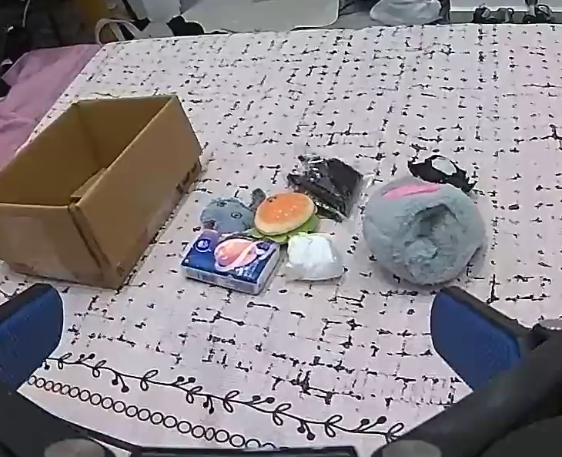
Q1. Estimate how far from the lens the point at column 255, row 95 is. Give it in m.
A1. 0.752 metres

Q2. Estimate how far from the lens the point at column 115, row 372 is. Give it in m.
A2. 0.441 metres

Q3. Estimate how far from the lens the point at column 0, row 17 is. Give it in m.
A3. 1.019 metres

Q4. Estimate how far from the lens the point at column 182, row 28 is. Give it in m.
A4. 1.758 metres

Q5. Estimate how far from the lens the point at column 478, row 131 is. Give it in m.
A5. 0.587 metres

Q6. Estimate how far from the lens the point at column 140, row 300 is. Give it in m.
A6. 0.488 metres

